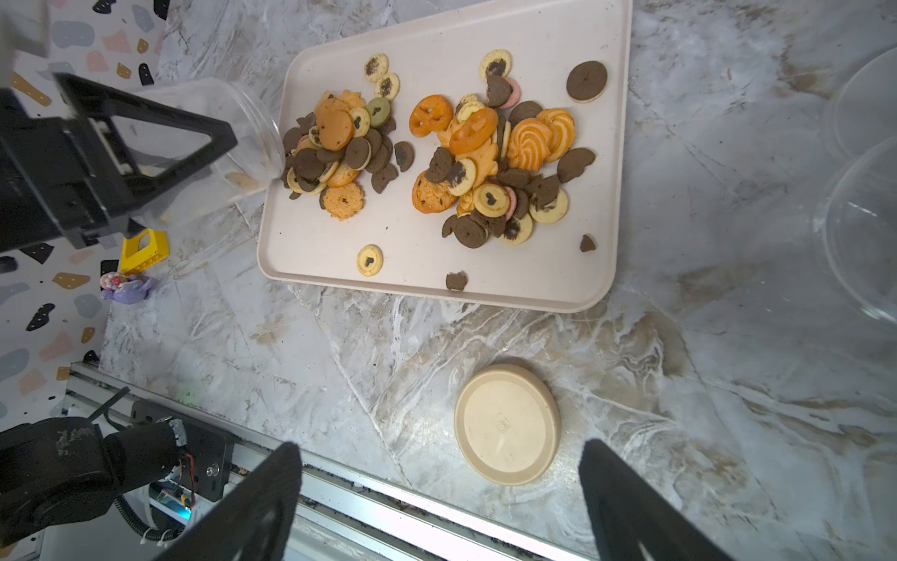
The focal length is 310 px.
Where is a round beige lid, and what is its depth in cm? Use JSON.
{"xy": [506, 410], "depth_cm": 24.6}
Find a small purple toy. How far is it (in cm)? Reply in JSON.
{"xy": [123, 289], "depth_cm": 45.5}
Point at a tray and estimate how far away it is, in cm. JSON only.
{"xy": [537, 275], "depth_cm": 26.3}
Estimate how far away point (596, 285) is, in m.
0.245
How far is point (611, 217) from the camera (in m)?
0.245
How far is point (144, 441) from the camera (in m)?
0.358
